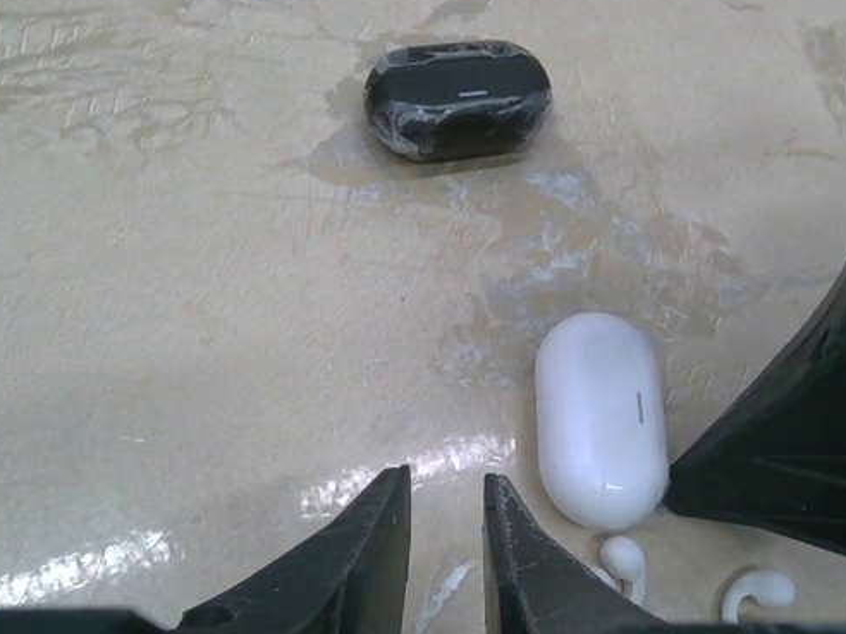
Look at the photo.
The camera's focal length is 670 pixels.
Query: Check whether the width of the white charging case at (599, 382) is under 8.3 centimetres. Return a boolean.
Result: true
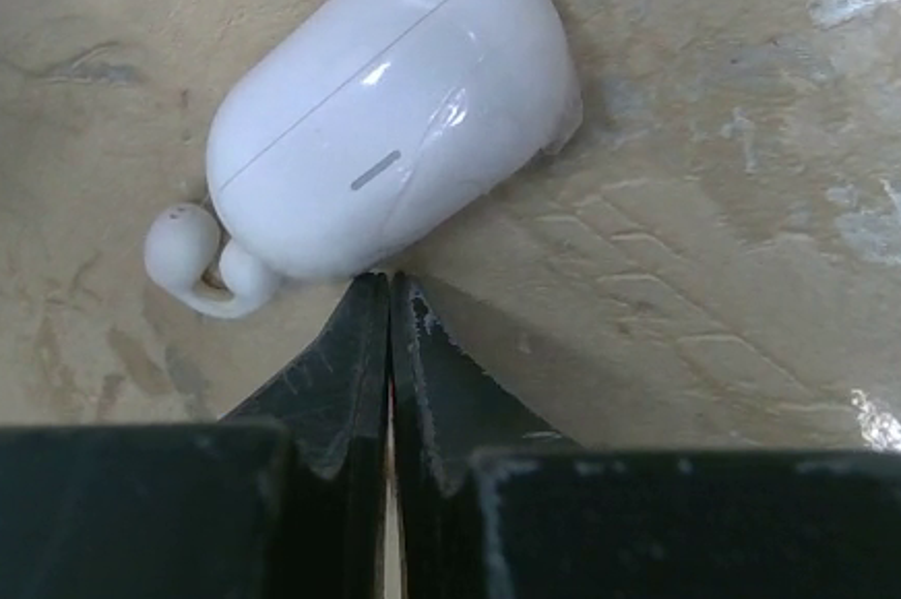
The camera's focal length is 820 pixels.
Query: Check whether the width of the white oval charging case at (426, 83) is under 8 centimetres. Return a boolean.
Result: true
